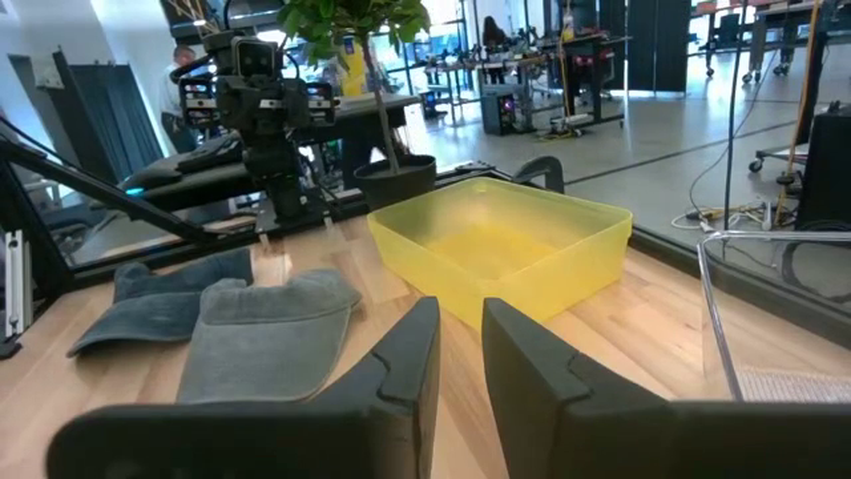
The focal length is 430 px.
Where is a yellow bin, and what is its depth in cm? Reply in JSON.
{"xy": [505, 246], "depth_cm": 54.4}
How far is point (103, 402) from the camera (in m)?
0.384
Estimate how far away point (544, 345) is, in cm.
7.8
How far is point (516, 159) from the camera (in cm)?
395.3
